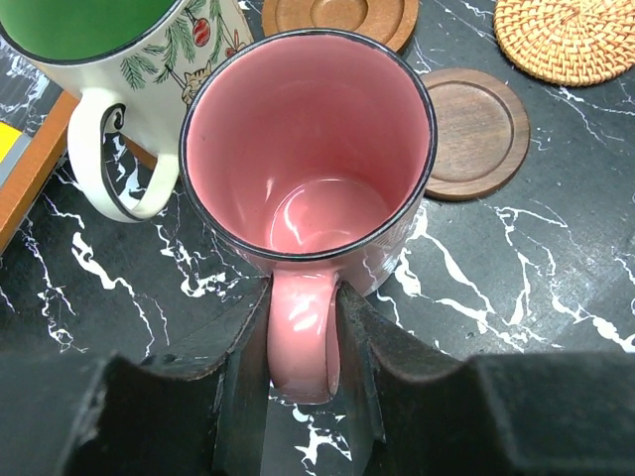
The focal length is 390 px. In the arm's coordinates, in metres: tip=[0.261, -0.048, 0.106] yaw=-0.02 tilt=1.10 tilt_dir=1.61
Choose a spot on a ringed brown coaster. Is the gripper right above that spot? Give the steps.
Ringed brown coaster: pixel (387, 20)
Where the gripper would land: (305, 290)
Error right in the picture ~ 0.043 m
Error up in the picture ~ 0.191 m
Picture right, in the arm's axes = (cos(yaw), sin(yaw)) = (cos(-0.02), sin(-0.02)) = (1.000, -0.020)
Picture up, in the arm's axes = (-sin(yaw), cos(yaw)) = (0.020, 1.000)
Move = error right * picture right + error up * picture up = 0.043 * (1.000, -0.020) + 0.191 * (0.020, 1.000) = (0.047, 0.190) m
New position = tip + move = (0.261, -0.048) + (0.047, 0.190) = (0.308, 0.142) m
Length of the move = sqrt(0.047**2 + 0.190**2) = 0.196 m
Lined up (within 0.02 m)? 0.196 >= 0.02, so no
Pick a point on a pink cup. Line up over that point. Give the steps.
Pink cup: pixel (310, 133)
Where the gripper would land: (305, 290)
Error right in the picture ~ 0.001 m
Error up in the picture ~ 0.068 m
Picture right, in the arm's axes = (cos(yaw), sin(yaw)) = (cos(-0.02), sin(-0.02)) = (1.000, -0.020)
Picture up, in the arm's axes = (-sin(yaw), cos(yaw)) = (0.020, 1.000)
Move = error right * picture right + error up * picture up = 0.001 * (1.000, -0.020) + 0.068 * (0.020, 1.000) = (0.002, 0.068) m
New position = tip + move = (0.261, -0.048) + (0.002, 0.068) = (0.263, 0.020) m
Length of the move = sqrt(0.002**2 + 0.068**2) = 0.068 m
Lined up to begin with (within 0.02 m)? 0.068 >= 0.02, so no
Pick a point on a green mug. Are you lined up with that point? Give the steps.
Green mug: pixel (135, 59)
Where the gripper would land: (305, 290)
Error right in the picture ~ -0.068 m
Error up in the picture ~ 0.093 m
Picture right, in the arm's axes = (cos(yaw), sin(yaw)) = (cos(-0.02), sin(-0.02)) = (1.000, -0.020)
Picture up, in the arm's axes = (-sin(yaw), cos(yaw)) = (0.020, 1.000)
Move = error right * picture right + error up * picture up = -0.068 * (1.000, -0.020) + 0.093 * (0.020, 1.000) = (-0.066, 0.094) m
New position = tip + move = (0.261, -0.048) + (-0.066, 0.094) = (0.195, 0.046) m
Length of the move = sqrt((-0.066)**2 + 0.094**2) = 0.115 m
Lined up (within 0.02 m)? 0.115 >= 0.02, so no
